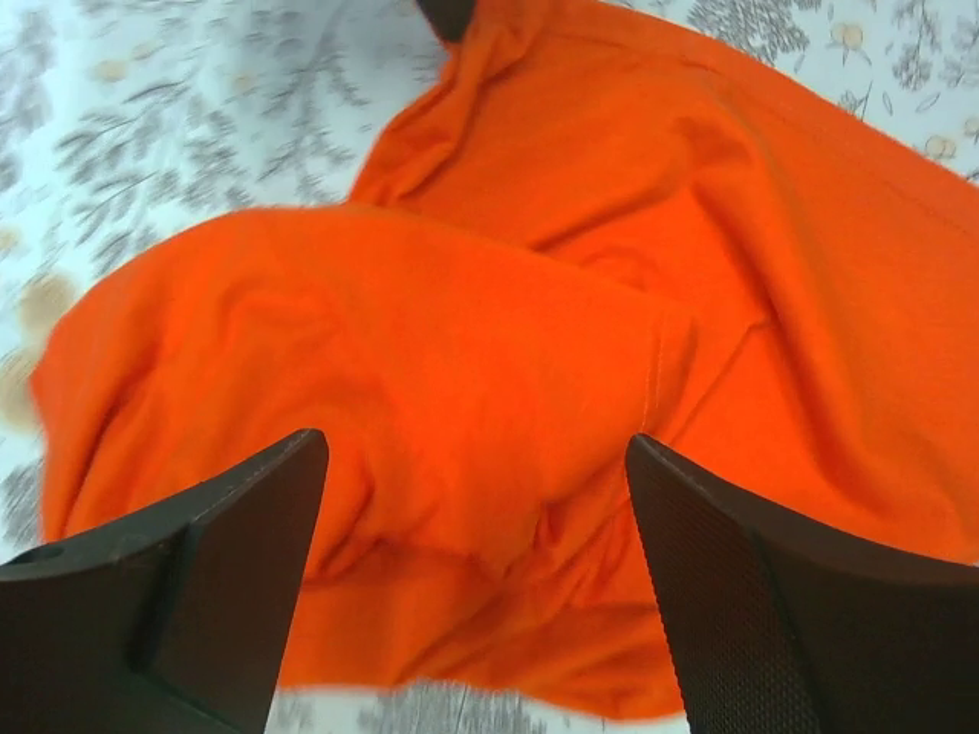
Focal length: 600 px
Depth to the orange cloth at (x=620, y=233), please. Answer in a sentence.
Its depth is about 0.277 meters.
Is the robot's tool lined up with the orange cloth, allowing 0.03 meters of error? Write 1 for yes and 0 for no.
0
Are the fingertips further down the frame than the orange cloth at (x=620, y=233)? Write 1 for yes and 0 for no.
1.
